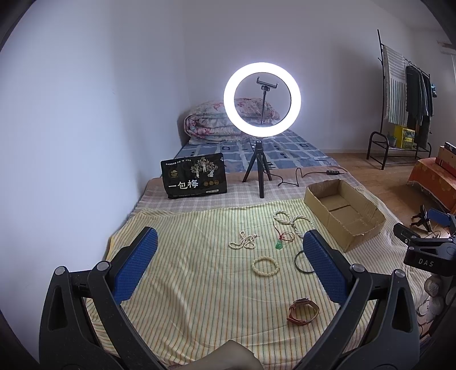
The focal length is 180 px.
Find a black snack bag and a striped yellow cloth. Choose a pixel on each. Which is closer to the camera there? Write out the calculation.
Black snack bag: at (194, 176), depth ≈ 63.4 cm
Striped yellow cloth: at (185, 284), depth ≈ 32.8 cm
Depths: 32.8 < 63.4
Closer to the camera: striped yellow cloth
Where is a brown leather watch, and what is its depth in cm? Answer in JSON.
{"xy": [303, 310], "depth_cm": 24.8}
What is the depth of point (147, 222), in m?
0.517
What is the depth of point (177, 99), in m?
1.263
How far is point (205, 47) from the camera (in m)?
1.385
